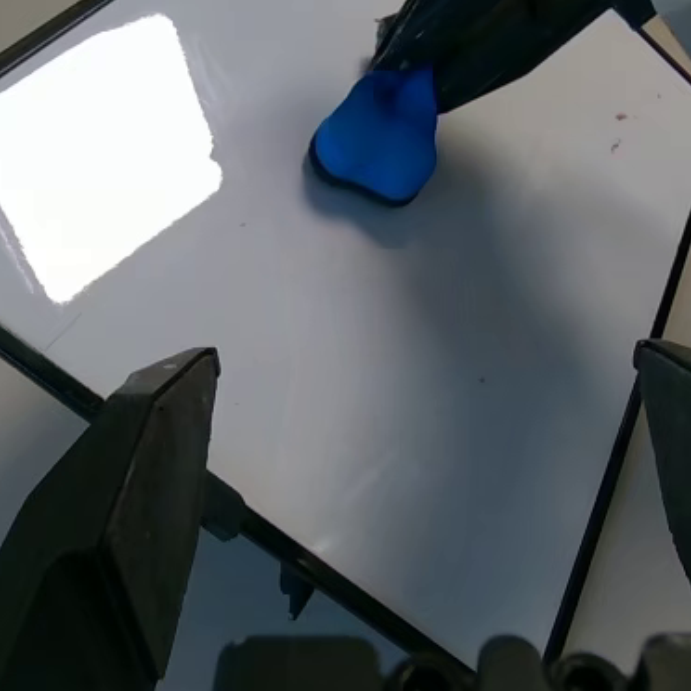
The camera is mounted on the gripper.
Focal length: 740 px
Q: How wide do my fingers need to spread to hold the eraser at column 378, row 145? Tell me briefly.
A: Best guess: 3.8 centimetres.
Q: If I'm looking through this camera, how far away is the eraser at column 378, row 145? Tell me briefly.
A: Estimated at 22.1 centimetres.
